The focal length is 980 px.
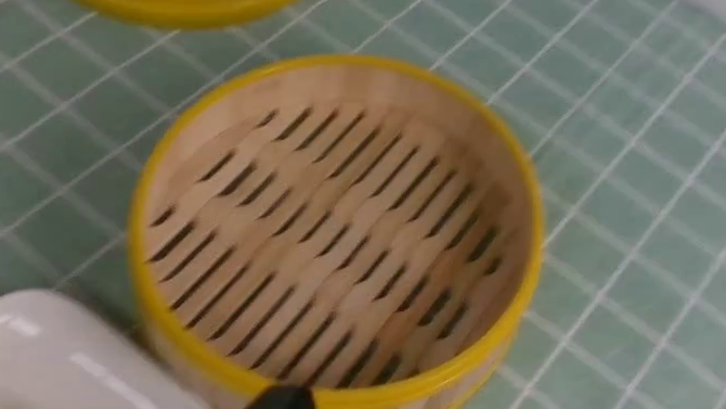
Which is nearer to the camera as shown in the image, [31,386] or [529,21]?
[31,386]

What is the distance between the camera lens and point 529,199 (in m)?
0.57

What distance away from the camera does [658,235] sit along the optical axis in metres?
0.64

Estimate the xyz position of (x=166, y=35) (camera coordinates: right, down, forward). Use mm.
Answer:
(-133, -116, 697)

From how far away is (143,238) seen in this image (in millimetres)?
533

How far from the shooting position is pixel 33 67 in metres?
0.67

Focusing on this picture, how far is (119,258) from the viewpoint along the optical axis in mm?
591

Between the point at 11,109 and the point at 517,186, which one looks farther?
the point at 11,109

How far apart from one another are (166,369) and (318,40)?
0.28 meters

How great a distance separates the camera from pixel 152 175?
1.803 ft

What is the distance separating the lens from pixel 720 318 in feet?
1.99

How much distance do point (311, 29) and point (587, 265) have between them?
0.858 ft

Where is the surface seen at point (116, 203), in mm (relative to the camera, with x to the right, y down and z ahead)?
(-146, -1, 614)

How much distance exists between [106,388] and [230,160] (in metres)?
0.15

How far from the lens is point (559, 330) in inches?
23.31

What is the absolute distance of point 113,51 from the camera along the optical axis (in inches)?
26.89

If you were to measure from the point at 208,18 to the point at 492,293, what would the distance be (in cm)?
28.7

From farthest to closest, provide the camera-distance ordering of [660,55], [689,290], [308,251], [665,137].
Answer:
[660,55]
[665,137]
[689,290]
[308,251]

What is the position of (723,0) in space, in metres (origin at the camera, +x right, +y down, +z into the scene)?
(0.283, -0.161, 0.749)

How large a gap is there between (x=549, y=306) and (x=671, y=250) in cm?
10.0

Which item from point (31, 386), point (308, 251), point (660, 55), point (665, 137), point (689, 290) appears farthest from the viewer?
point (660, 55)
